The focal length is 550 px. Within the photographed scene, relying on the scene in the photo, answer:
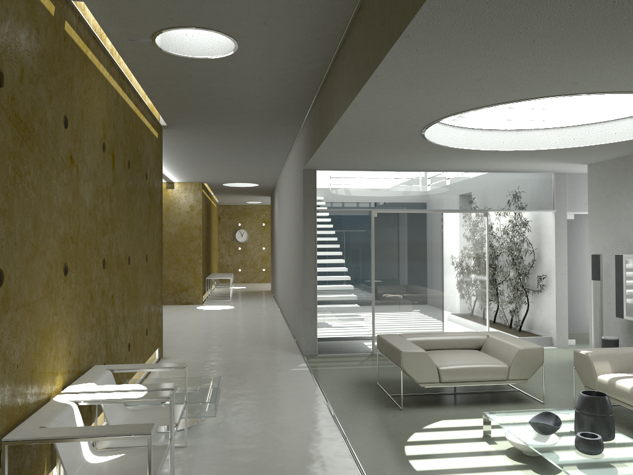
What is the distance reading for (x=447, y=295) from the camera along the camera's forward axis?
8185 millimetres

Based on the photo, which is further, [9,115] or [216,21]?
[216,21]

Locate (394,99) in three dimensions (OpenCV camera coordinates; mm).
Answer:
(585, -1042, 4136)

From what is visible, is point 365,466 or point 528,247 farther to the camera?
point 528,247

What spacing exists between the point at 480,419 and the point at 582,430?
1.19 metres

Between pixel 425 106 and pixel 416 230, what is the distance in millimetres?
3956

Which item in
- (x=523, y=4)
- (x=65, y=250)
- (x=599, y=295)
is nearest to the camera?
(x=523, y=4)

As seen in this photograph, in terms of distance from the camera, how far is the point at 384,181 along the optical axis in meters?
8.13

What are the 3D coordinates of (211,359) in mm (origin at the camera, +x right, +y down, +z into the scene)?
(-1487, 1714, 7736)

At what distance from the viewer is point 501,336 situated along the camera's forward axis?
6096 millimetres

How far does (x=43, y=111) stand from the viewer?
3324 millimetres

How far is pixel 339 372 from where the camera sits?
6.91 metres

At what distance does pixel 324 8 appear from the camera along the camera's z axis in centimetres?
393

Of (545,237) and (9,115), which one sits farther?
(545,237)

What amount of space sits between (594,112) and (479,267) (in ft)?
10.2

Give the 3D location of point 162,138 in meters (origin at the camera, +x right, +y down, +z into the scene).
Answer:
(-2.44, -1.57, 8.72)

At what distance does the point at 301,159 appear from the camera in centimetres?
811

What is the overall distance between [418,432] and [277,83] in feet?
12.1

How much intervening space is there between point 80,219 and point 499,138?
4641 mm

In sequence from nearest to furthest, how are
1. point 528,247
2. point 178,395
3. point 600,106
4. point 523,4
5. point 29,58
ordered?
point 523,4 < point 29,58 < point 178,395 < point 600,106 < point 528,247

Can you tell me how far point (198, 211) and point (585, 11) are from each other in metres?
13.0

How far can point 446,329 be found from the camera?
8.17 meters

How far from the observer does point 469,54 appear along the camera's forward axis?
3169 mm
